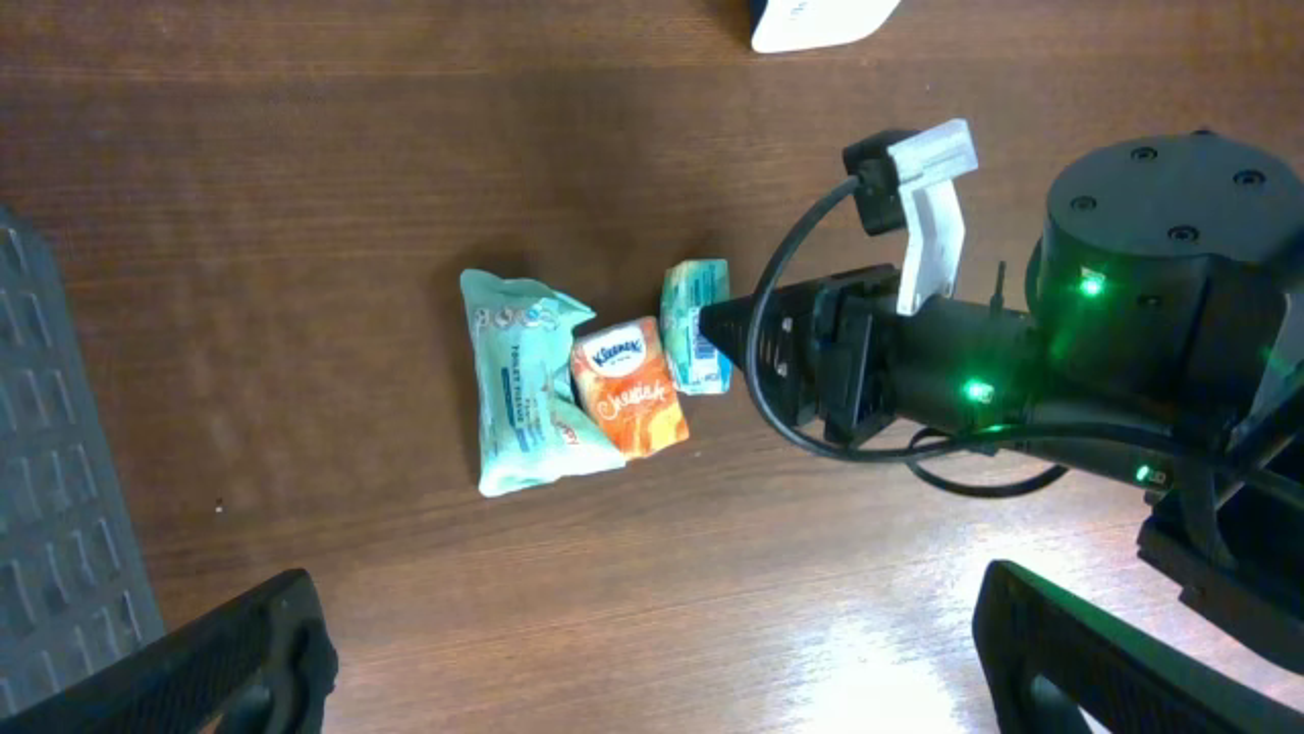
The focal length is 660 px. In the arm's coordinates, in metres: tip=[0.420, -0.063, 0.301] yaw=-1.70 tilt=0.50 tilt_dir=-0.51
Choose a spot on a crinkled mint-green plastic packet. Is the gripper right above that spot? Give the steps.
Crinkled mint-green plastic packet: at (545, 445)
Going straight down, the gripper lands at: (553, 432)
Error right in the image: about -0.004 m
Error up in the image: about -0.008 m
Image right, in the arm's axes = (cos(yaw), sin(yaw)) = (cos(-1.70), sin(-1.70)) = (-0.129, -0.992)
Image up, in the arm's axes = (-sin(yaw), cos(yaw)) = (0.992, -0.129)
Move = error right * image right + error up * image up = -0.004 * (-0.129, -0.992) + (-0.008) * (0.992, -0.129) = (-0.007, 0.005) m
Goal = tip + move = (0.420, -0.063) + (-0.007, 0.005) = (0.413, -0.058) m
Distance to move = sqrt((-0.007)^2 + 0.005^2) = 0.009 m
Lined up (within 0.02 m)? 0.009 < 0.02, so yes
